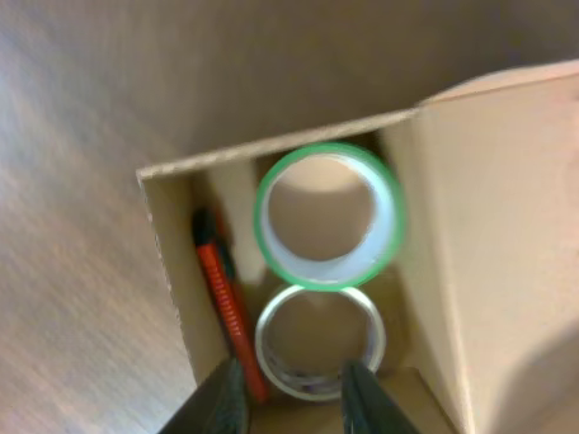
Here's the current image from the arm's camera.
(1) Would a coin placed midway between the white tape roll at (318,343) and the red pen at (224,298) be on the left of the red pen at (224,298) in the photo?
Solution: no
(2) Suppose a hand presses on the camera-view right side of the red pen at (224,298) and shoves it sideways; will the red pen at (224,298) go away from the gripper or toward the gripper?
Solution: away from the gripper
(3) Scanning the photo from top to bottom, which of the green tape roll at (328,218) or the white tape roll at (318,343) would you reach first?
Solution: the green tape roll
